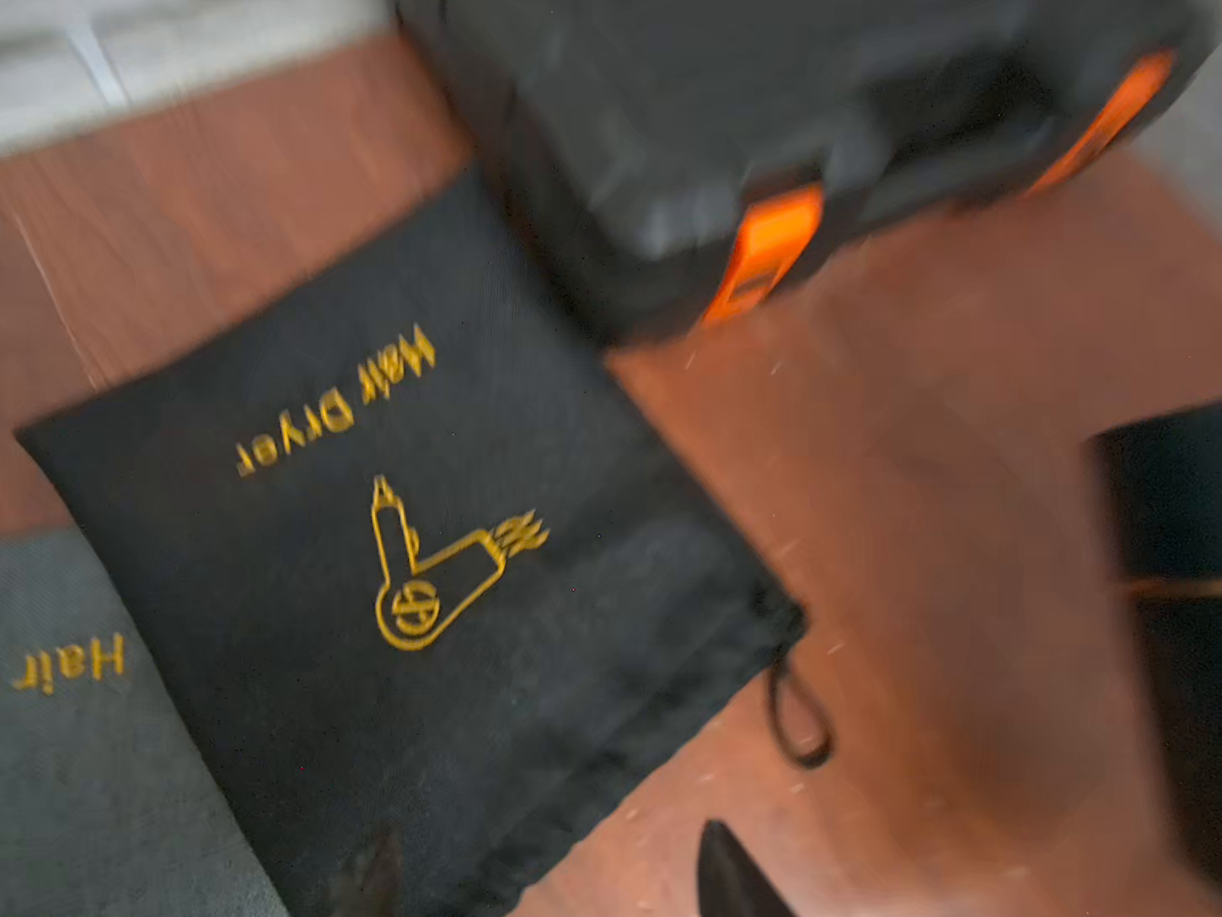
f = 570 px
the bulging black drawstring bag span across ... 21.0 cm.
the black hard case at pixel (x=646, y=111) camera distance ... 21.3 cm.
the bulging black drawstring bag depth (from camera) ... 22.5 cm.
